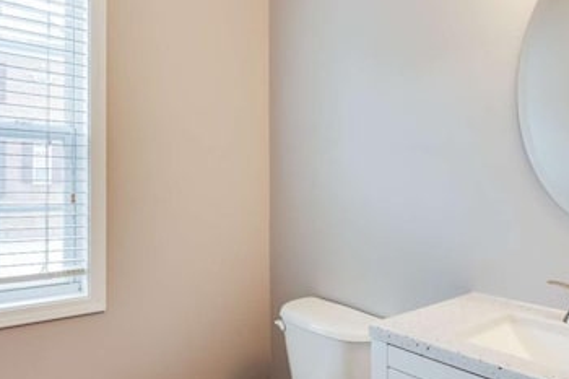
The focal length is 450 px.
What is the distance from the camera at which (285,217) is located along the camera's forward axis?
2.13 metres

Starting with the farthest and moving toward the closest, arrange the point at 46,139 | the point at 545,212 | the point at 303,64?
the point at 303,64, the point at 46,139, the point at 545,212

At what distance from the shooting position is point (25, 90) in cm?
164

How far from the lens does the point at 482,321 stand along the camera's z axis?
112 centimetres

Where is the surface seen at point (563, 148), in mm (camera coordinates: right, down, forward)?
(739, -107, 1157)

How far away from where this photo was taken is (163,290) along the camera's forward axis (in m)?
1.93

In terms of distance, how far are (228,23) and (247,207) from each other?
2.78 feet

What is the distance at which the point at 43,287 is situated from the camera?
1.70m

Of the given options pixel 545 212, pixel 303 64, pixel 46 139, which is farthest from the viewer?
pixel 303 64

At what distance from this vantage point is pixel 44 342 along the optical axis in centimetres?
168

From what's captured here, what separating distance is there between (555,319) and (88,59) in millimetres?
1746

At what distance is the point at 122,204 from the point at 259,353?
98cm

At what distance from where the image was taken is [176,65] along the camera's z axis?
194 cm

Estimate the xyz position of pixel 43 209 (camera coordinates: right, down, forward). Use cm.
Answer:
(-86, 7, 168)

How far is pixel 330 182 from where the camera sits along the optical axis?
1864 millimetres

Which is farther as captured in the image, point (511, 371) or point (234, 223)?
point (234, 223)

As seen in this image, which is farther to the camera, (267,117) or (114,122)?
(267,117)

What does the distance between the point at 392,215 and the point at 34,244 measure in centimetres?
127

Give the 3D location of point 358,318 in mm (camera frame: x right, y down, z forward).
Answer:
(274, 472, 1650)

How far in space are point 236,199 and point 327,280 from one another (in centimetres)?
58

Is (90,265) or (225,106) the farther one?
(225,106)

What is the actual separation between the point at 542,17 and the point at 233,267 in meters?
1.56

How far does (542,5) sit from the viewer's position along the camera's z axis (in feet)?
3.86
